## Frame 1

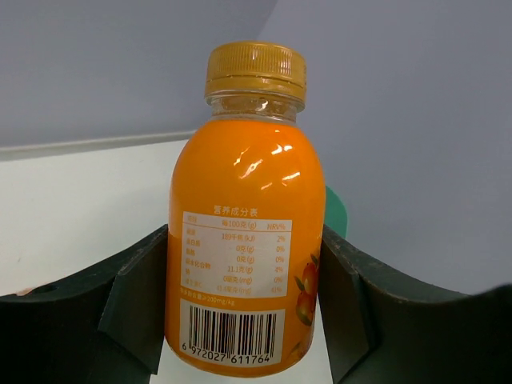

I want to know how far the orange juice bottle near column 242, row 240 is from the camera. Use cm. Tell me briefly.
Around 9.9 centimeters.
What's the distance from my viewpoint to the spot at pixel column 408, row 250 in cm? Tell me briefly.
58.3 centimeters, roughly.
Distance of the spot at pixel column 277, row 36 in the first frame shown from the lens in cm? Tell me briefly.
Maybe 67.8 centimeters.
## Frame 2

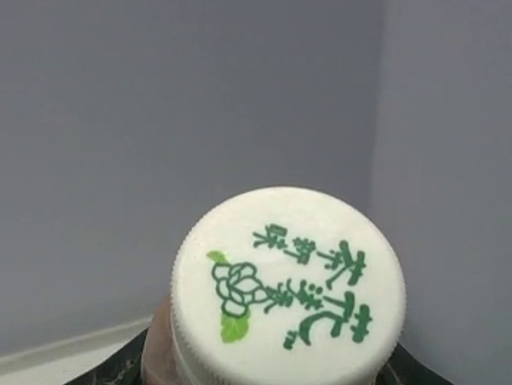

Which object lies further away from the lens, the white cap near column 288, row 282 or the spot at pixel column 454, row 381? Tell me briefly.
the spot at pixel column 454, row 381
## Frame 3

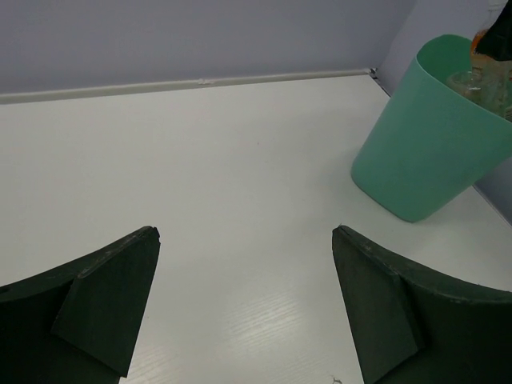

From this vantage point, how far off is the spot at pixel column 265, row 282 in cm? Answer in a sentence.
Its depth is about 47.4 centimeters.
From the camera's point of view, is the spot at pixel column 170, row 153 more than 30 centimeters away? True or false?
True.
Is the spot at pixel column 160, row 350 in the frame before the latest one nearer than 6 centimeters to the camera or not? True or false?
False.
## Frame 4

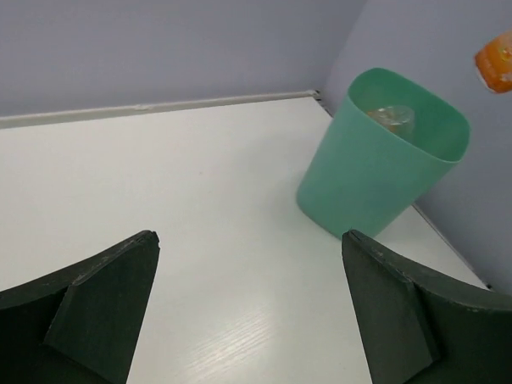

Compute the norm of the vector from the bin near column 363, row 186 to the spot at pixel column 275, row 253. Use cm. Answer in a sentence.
That's roughly 19.2 centimeters.
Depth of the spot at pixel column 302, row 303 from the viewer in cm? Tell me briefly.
About 54.6 centimeters.
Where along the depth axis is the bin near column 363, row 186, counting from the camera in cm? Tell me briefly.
About 54.4 centimeters from the camera.
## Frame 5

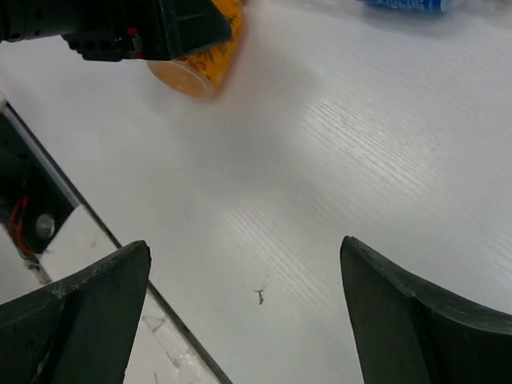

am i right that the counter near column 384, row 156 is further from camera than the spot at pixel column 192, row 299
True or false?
False.
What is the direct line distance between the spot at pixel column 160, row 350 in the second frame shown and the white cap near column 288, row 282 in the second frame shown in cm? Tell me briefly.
roughly 4.1 centimeters
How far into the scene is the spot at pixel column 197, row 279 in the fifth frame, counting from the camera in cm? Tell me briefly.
Roughly 34.9 centimeters.
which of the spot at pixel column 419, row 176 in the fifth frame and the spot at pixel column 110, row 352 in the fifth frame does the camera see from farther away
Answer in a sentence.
That's the spot at pixel column 419, row 176 in the fifth frame.
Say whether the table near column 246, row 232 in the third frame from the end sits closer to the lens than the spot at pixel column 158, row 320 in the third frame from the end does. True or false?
False.
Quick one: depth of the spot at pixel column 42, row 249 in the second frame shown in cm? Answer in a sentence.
Its depth is about 69.6 centimeters.
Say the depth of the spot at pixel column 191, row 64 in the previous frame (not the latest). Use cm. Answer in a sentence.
The depth is 73.3 centimeters.
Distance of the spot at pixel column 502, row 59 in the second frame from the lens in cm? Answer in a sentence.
I'd estimate 50.0 centimeters.
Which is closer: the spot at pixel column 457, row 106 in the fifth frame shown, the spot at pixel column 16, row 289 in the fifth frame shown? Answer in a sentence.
I'd say the spot at pixel column 457, row 106 in the fifth frame shown.
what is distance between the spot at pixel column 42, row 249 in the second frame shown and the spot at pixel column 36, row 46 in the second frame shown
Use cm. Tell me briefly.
Best guess: 25.0 centimeters.
